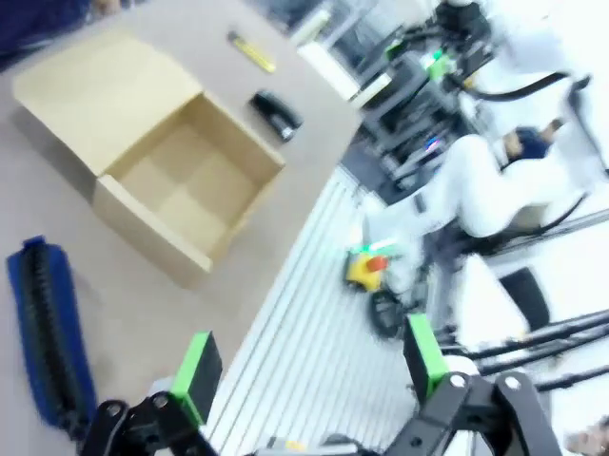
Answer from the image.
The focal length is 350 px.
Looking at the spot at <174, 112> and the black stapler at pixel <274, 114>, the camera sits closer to the spot at <174, 112>.
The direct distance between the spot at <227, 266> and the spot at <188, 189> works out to 138 mm.
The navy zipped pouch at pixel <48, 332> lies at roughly 255 mm from the camera.
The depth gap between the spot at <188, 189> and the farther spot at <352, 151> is 1923 mm.
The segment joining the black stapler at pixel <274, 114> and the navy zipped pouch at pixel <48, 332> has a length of 571 mm.
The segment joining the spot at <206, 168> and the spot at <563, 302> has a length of 2226 mm.
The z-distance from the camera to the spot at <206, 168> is 564 mm.
